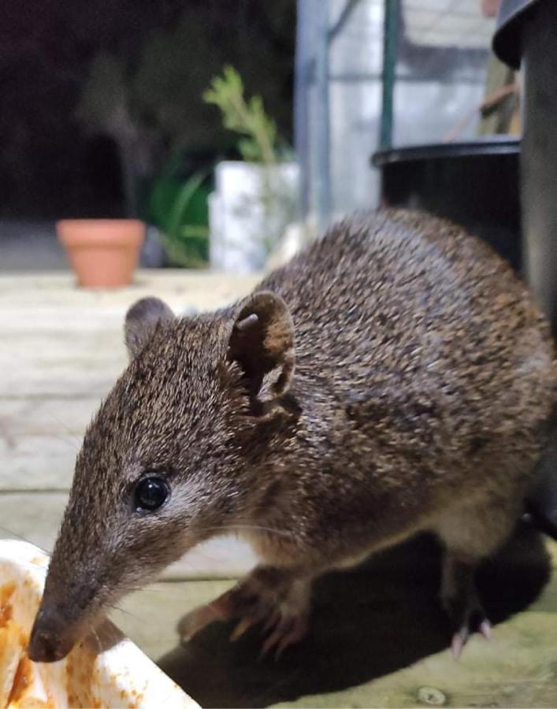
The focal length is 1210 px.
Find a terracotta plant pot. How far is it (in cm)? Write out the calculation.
Position in the image: (102, 250)
Edges: (58, 238), (138, 258)
Span in pixels = √((138 − 58)² + (258 − 238)²) = 82 px
Real span ≈ 14.0 cm
Distance from the camera = focal length × real span ÷ span in pixels = 1210 × 14.0 ÷ 82 = 206.6 cm
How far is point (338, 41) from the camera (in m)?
2.03
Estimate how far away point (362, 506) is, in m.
0.81
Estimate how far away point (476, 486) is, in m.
0.87
